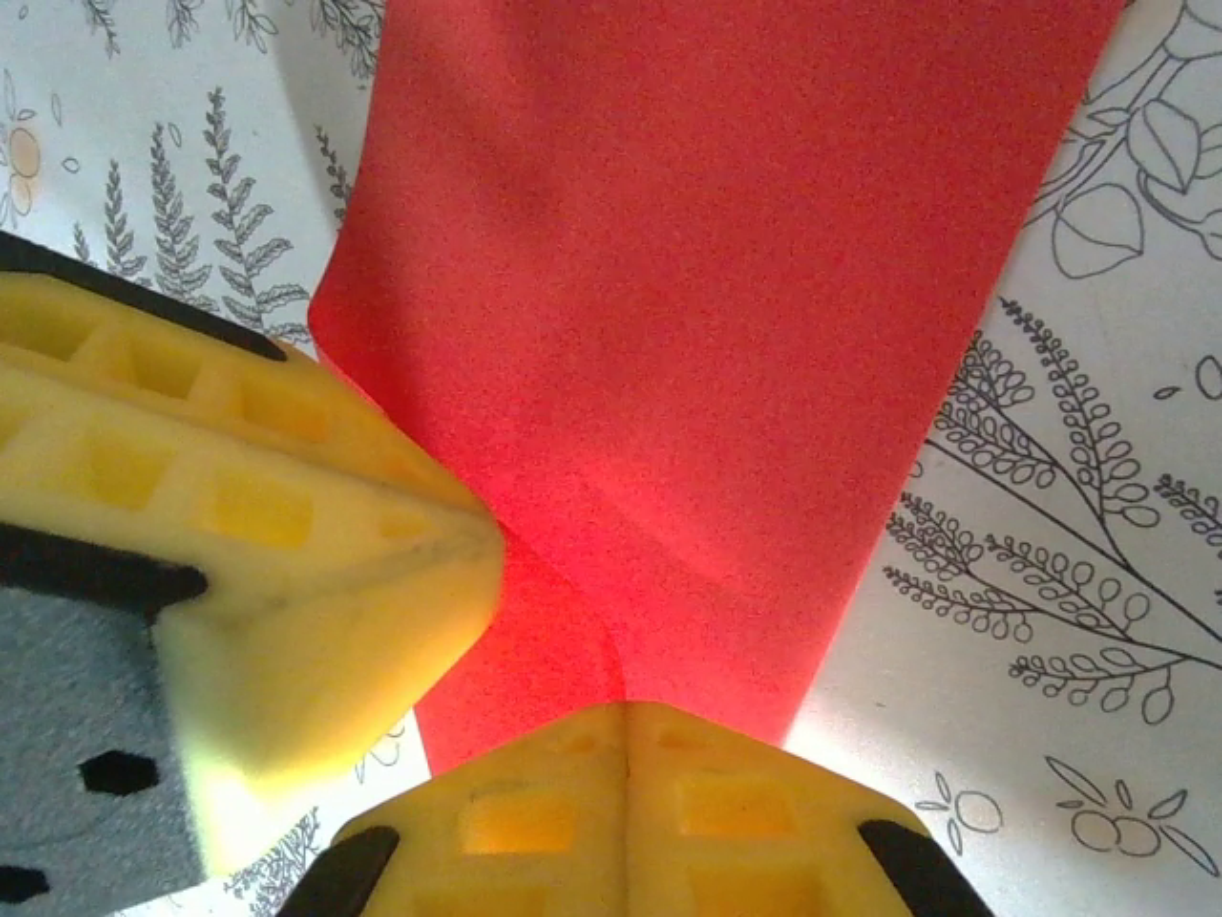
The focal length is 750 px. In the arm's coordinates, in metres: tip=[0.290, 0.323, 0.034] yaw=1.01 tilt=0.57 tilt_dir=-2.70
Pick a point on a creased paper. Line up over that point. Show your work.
Creased paper: at (726, 249)
Spot straight below the gripper: (690, 678)
Gap right in the image ≈ 0.006 m
Gap up in the image ≈ 0.062 m
Image right, in the arm's axes = (cos(yaw), sin(yaw)) = (cos(1.01), sin(1.01)) = (0.532, 0.847)
Image up, in the arm's axes = (-sin(yaw), cos(yaw)) = (-0.847, 0.532)
Move = gap right × image right + gap up × image up = 0.006 × (0.532, 0.847) + 0.062 × (-0.847, 0.532) = (-0.049, 0.038) m
New position = tip + move = (0.290, 0.323) + (-0.049, 0.038) = (0.241, 0.361) m
Length of the move = √((-0.049)² + 0.038²) = 0.062 m
Lined up before moving (within 0.02 m)? 0.062 ≥ 0.02, so no
